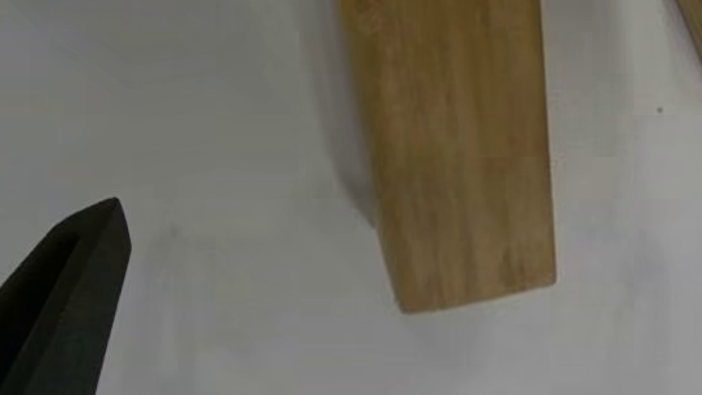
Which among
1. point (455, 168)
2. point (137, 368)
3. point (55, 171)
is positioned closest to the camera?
point (455, 168)

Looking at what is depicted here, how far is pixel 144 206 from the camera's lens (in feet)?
0.555

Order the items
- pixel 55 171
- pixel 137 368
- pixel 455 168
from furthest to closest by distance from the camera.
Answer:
pixel 137 368 > pixel 55 171 > pixel 455 168

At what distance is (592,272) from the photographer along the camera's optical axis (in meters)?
0.188

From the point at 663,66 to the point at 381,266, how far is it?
0.070m

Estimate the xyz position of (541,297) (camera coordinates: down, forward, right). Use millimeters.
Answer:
(23, 190, 44)

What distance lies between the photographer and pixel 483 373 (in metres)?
0.199

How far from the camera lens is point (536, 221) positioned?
0.461 ft

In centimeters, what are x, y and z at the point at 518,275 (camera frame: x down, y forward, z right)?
(1.4, 14.6, 2.9)

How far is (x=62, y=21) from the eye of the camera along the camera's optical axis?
0.151m

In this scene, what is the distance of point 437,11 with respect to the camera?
0.401 feet

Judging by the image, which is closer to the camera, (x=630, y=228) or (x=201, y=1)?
(x=201, y=1)

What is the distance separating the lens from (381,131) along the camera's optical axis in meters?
0.131

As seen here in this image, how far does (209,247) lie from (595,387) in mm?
102

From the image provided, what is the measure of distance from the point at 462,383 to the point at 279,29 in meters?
0.096

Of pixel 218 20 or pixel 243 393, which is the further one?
pixel 243 393

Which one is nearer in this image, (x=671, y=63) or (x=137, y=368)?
(x=671, y=63)

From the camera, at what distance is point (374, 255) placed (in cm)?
18.0

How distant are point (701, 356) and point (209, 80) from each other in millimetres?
136

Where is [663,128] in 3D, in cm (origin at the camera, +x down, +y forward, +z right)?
(-1.4, 17.2, 6.5)

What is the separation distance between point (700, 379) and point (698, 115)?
7.5 centimetres

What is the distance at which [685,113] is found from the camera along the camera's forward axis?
171 mm
